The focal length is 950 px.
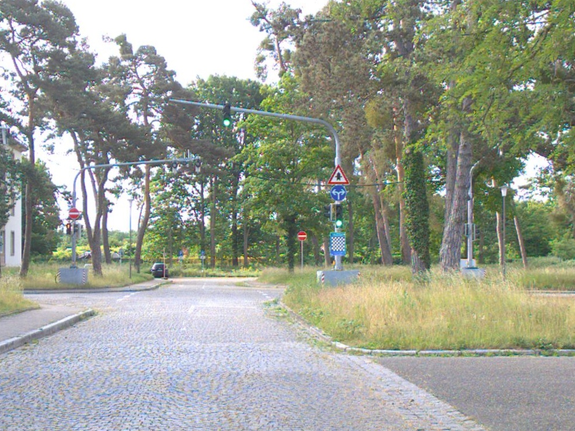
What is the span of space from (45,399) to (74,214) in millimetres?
42889

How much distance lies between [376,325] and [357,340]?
536 mm

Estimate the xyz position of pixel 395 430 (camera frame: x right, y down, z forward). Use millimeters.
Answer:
(1007, 1912, 8833)

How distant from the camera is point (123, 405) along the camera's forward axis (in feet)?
31.8

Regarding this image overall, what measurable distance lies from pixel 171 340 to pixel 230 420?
30.0 ft

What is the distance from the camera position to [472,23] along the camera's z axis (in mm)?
8052

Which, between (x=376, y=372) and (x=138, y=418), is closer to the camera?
(x=138, y=418)

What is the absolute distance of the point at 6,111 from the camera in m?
49.6

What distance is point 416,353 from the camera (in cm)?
1635

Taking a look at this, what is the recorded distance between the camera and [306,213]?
66.5 metres

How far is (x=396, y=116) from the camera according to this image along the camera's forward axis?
3981cm

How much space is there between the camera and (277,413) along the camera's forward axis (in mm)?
9440

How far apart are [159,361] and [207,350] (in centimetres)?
192

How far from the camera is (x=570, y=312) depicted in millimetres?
20077

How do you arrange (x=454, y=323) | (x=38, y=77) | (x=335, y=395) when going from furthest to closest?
(x=38, y=77)
(x=454, y=323)
(x=335, y=395)

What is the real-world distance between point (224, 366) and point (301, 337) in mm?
7062

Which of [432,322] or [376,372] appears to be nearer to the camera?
[376,372]

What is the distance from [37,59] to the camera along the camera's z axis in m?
52.1

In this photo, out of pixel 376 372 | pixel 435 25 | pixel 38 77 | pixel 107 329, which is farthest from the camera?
pixel 38 77

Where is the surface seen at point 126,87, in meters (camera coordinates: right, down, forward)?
(-13.24, -10.08, 77.85)

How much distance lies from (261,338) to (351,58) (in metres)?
17.1

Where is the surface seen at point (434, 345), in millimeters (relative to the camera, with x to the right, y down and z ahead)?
(2555, 2163, 16593)
